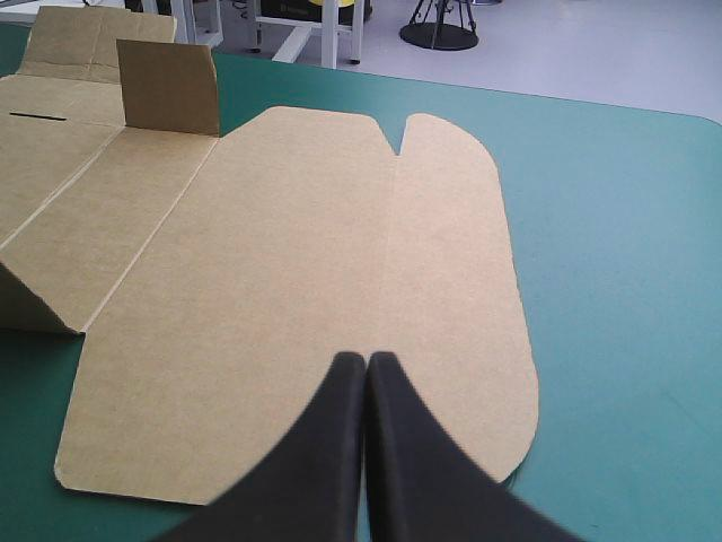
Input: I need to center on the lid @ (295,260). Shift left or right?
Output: left
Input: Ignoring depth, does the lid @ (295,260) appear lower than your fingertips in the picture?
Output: no
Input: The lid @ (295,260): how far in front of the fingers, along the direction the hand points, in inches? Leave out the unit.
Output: 11.0
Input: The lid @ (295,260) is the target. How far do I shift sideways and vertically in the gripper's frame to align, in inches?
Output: left 2.0; down 3.3
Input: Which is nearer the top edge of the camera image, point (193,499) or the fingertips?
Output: the fingertips
